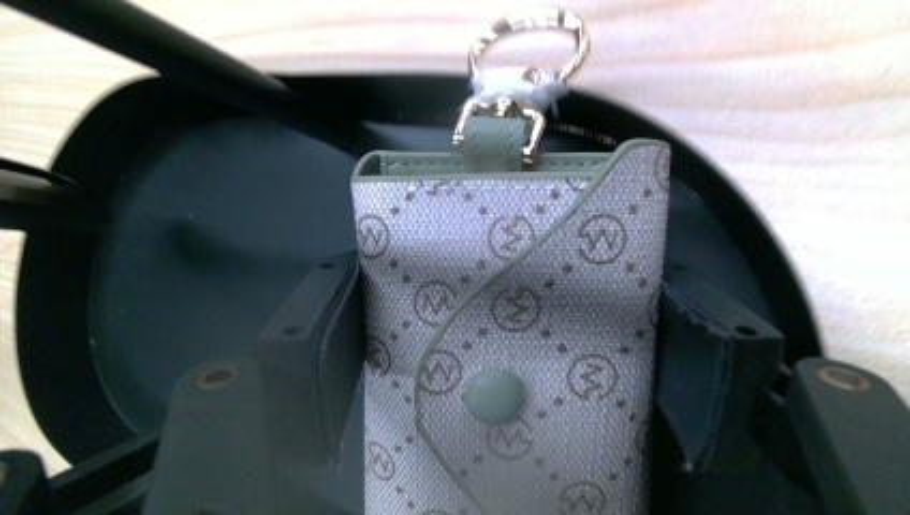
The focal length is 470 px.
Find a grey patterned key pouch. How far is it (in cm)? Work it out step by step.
Location: (509, 237)
Opposite edges: (368, 305), (655, 305)
Size in pixels = 655 − 368 = 287 px
True size ≈ 4.8 cm
Distance = focal length × true size / size in pixels = 470 × 4.8 / 287 = 7.9 cm
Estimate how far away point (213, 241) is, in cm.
19.5
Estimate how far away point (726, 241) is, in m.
0.111
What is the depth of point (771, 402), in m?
0.064
